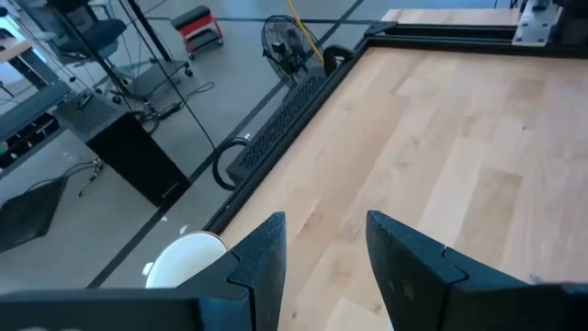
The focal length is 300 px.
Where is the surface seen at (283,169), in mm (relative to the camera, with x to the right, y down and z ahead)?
(-23, 2, 531)

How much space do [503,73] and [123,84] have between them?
10.626 ft

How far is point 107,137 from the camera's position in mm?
1492

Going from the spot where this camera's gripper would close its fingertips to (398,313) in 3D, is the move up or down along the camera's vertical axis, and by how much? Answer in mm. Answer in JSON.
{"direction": "down", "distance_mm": 20}

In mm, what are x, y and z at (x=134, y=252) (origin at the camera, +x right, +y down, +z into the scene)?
(-947, 490, 1727)

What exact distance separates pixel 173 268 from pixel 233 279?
284 millimetres

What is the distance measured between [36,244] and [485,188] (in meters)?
2.633

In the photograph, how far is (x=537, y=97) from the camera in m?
0.484

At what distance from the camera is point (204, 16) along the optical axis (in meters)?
3.335

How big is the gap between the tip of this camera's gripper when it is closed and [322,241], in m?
0.320

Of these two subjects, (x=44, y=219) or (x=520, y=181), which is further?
(x=44, y=219)

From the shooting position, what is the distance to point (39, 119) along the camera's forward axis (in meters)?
2.168

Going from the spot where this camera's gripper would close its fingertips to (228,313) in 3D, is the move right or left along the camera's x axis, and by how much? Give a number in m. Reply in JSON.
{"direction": "left", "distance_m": 0.020}

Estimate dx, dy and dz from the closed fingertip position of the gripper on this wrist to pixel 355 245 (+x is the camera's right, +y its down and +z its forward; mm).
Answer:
(69, 85, 291)

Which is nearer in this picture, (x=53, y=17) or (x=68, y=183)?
(x=68, y=183)

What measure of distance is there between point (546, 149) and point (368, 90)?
0.315 m

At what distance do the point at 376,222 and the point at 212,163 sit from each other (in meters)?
2.093

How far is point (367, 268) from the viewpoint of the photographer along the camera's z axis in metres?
0.377

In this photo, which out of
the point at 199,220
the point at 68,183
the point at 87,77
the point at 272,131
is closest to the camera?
the point at 272,131

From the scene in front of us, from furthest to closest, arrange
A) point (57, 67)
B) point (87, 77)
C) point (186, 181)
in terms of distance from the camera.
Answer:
point (87, 77) → point (57, 67) → point (186, 181)

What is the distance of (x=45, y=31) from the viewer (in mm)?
2759

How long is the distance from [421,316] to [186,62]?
3.527 metres

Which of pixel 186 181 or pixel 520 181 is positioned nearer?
pixel 520 181

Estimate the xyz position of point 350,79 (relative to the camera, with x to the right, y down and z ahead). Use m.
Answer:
(0.119, -0.197, 0.657)

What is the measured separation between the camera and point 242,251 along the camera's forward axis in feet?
0.242

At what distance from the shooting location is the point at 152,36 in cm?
292.6

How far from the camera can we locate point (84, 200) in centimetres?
218.5
